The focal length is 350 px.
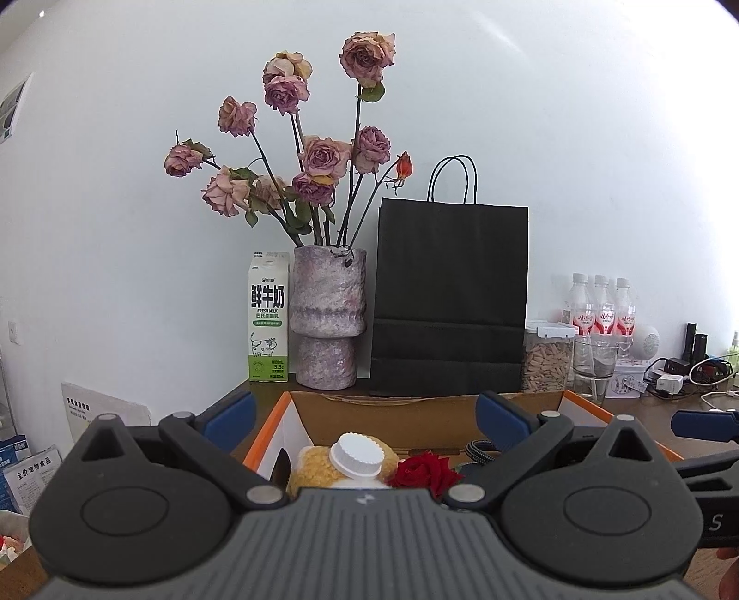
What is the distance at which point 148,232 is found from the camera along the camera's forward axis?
2.291ft

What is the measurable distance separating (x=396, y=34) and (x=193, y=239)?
2.177 ft

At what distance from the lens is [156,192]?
0.69 m

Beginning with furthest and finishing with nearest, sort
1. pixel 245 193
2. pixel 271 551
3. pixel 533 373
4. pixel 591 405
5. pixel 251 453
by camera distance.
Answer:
pixel 533 373, pixel 245 193, pixel 591 405, pixel 251 453, pixel 271 551

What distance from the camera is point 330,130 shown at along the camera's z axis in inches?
25.13

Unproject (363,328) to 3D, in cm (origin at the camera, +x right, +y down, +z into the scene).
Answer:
(-0.5, 3.3, 59.1)

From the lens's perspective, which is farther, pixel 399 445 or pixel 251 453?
pixel 399 445

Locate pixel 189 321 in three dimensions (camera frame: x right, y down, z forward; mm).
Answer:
(-399, 27, 705)

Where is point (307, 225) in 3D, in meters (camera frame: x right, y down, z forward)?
(-0.098, -0.137, 0.554)

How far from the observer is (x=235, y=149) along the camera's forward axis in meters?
0.66

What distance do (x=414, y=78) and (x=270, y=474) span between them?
0.75 meters

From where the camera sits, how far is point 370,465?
0.23m

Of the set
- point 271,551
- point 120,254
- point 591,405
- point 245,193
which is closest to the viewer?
point 271,551

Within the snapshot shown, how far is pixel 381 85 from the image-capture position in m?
0.39

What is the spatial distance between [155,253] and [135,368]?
11.81 inches

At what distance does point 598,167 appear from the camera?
0.60m

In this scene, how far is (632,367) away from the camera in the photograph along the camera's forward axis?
498 mm

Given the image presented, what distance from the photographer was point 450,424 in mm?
360

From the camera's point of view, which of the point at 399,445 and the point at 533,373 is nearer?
the point at 399,445

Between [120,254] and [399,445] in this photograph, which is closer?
[399,445]

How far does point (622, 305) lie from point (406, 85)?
0.66m

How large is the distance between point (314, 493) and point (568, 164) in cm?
78.6

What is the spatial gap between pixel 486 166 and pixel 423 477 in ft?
1.96
